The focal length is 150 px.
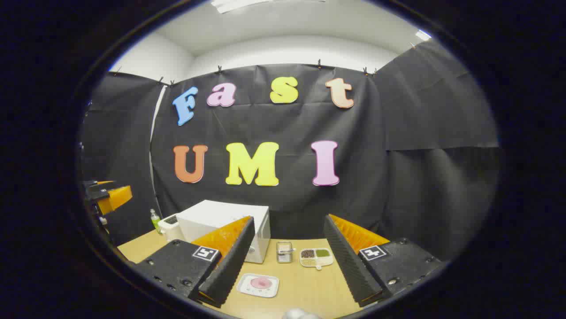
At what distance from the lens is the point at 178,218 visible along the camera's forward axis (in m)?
0.48

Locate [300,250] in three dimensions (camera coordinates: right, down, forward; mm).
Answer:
(85, 525, 618)

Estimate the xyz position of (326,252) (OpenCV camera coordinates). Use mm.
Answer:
(210, 511, 559)

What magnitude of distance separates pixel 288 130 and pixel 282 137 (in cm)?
6.1

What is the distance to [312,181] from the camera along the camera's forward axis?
2.796ft

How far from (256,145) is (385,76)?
44.50 inches

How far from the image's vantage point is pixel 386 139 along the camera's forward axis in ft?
2.64

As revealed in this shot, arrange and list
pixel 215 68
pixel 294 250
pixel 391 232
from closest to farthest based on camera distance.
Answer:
pixel 294 250 < pixel 391 232 < pixel 215 68

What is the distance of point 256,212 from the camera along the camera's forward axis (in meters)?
0.66

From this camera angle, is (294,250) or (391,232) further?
(391,232)

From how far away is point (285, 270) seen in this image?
18.21 inches

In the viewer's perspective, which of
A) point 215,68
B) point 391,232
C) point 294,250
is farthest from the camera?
point 215,68

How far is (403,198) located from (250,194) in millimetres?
992

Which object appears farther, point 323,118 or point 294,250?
point 323,118

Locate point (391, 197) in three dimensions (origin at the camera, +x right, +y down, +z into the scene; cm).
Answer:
(74.0, 27.0, 75.5)

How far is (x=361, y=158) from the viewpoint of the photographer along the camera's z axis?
32.70 inches

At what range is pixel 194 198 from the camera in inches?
31.00

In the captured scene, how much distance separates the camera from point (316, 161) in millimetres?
850

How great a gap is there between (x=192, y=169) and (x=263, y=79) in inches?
33.95

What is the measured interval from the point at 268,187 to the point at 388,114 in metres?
1.01

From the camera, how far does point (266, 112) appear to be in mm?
867

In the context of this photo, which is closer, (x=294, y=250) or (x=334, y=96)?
(x=294, y=250)

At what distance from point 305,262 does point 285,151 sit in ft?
2.31
